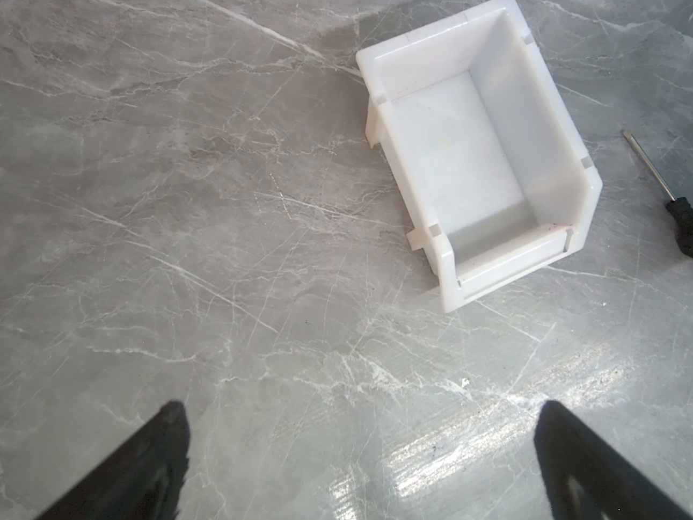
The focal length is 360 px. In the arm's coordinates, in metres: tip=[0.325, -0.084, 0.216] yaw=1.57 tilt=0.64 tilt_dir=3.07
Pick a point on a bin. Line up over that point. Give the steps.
Bin: at (426, 41)
Spot straight below the gripper: (358, 328)
Error right in the picture ≈ 0.047 m
Error up in the picture ≈ 0.190 m
Picture right, in the arm's axes = (cos(yaw), sin(yaw)) = (cos(1.57), sin(1.57)) = (0.001, 1.000)
Picture up, in the arm's axes = (-sin(yaw), cos(yaw)) = (-1.000, 0.001)
Move = error right × picture right + error up × picture up = 0.047 × (0.001, 1.000) + 0.190 × (-1.000, 0.001) = (-0.190, 0.047) m
Target = tip + move = (0.325, -0.084) + (-0.190, 0.047) = (0.135, -0.037) m
Distance to move = √((-0.190)² + 0.047²) = 0.196 m
Lined up already (within 0.02 m)? 0.196 ≥ 0.02, so no
